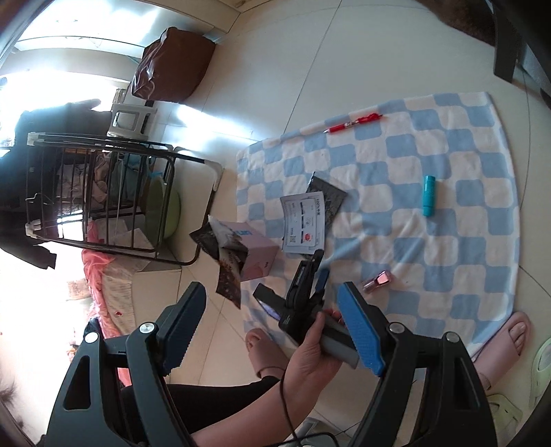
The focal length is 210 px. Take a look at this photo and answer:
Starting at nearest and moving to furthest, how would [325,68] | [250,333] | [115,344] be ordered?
1. [115,344]
2. [325,68]
3. [250,333]

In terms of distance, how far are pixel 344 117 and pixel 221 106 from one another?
548 millimetres

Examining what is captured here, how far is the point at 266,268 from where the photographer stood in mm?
518

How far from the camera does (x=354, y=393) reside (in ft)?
1.175

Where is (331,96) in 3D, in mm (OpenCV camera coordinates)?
(141, -319, 415)

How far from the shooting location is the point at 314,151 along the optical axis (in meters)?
0.451

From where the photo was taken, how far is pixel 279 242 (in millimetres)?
519

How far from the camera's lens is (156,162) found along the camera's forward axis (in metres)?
1.006

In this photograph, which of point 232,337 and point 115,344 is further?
point 232,337

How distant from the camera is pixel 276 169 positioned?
1.731ft

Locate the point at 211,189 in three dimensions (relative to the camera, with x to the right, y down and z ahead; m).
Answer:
(-0.209, -0.142, 0.707)

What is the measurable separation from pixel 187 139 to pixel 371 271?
0.976m

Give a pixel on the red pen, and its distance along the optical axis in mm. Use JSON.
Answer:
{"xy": [359, 120], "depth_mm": 371}

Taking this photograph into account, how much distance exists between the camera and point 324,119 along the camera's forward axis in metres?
0.431

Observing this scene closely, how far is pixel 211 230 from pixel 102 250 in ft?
1.724

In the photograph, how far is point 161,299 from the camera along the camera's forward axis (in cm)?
85.2

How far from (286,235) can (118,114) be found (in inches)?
83.57

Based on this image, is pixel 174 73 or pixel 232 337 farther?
pixel 174 73
